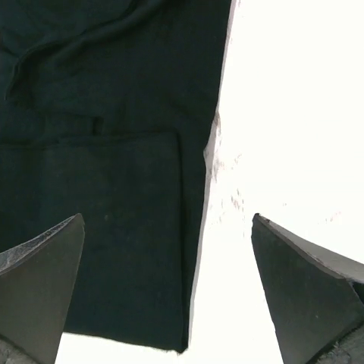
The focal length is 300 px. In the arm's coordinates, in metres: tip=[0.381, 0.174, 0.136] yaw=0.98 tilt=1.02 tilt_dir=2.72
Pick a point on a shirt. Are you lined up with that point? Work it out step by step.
Shirt: at (104, 189)
Spot straight below the gripper: (204, 223)
Offset right in the picture ~ -0.094 m
Offset up in the picture ~ 0.032 m
Picture right, in the arm's axes = (cos(yaw), sin(yaw)) = (cos(0.98), sin(0.98)) = (0.557, 0.830)
Picture up, in the arm's axes = (-sin(yaw), cos(yaw)) = (-0.830, 0.557)
Move = offset right * picture right + offset up * picture up = -0.094 * (0.557, 0.830) + 0.032 * (-0.830, 0.557) = (-0.079, -0.060) m
Goal = tip + move = (0.381, 0.174) + (-0.079, -0.060) = (0.302, 0.114) m
Length of the move = sqrt((-0.079)**2 + (-0.060)**2) = 0.099 m
Lined up (within 0.02 m)? 0.099 >= 0.02, so no
